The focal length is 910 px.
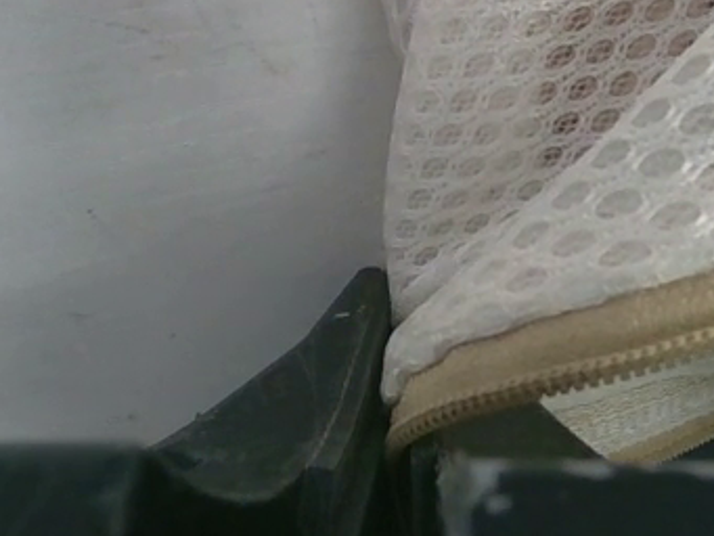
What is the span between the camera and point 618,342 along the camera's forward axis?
7.4 cm

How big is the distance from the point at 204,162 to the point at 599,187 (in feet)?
0.239

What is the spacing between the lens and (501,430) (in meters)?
0.082

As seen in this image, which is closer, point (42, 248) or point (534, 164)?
point (534, 164)

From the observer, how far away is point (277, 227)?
0.472ft

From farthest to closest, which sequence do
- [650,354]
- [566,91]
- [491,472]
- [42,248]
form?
[42,248]
[566,91]
[650,354]
[491,472]

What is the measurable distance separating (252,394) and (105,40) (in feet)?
0.188

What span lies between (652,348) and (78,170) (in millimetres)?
86

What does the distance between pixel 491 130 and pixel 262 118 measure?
0.048m

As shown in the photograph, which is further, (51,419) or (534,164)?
(51,419)

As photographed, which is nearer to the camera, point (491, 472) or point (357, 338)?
point (491, 472)

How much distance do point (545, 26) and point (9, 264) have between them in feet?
0.265

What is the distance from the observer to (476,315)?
8.3 centimetres

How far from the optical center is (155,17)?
125 mm

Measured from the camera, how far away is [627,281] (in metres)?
0.074

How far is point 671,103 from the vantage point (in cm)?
7.5

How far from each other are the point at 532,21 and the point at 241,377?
0.080 meters

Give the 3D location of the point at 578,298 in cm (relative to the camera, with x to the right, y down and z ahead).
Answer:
(1.9, 0.3, 7.7)

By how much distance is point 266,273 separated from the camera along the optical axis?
0.146 metres

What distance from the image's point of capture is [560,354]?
0.251ft

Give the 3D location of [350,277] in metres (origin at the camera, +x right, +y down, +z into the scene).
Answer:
(-0.001, 0.001, 0.152)

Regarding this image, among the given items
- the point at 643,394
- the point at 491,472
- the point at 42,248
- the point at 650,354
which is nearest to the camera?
the point at 491,472

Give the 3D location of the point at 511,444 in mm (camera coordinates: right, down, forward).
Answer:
(14, 15, 80)
